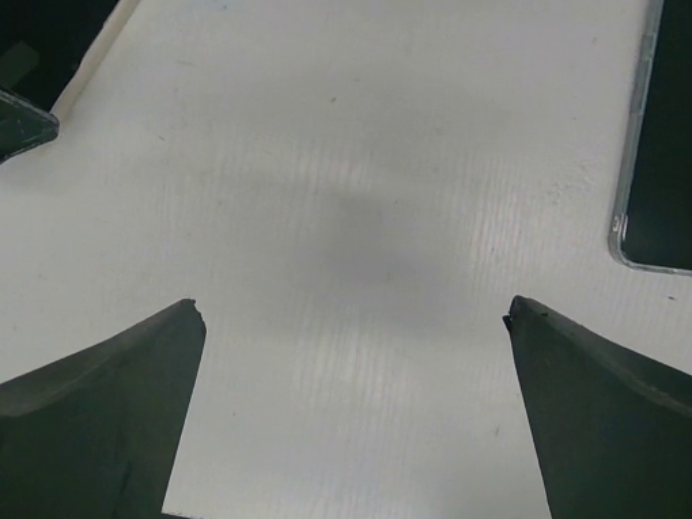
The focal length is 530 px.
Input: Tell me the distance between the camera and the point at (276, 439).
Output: approx. 31.4 centimetres
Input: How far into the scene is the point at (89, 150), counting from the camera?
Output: approx. 30.1 centimetres
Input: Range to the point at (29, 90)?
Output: approx. 29.3 centimetres
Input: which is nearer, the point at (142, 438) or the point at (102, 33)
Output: the point at (142, 438)
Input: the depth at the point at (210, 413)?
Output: approx. 31.6 centimetres
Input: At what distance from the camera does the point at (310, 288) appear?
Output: approx. 30.0 centimetres
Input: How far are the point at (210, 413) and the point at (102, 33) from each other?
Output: approx. 22.3 centimetres
